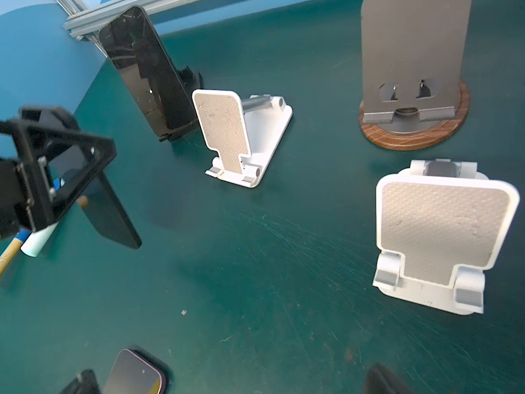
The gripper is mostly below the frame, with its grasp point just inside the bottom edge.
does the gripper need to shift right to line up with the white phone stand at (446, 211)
yes

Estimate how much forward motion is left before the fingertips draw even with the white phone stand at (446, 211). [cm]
9.1 cm forward.

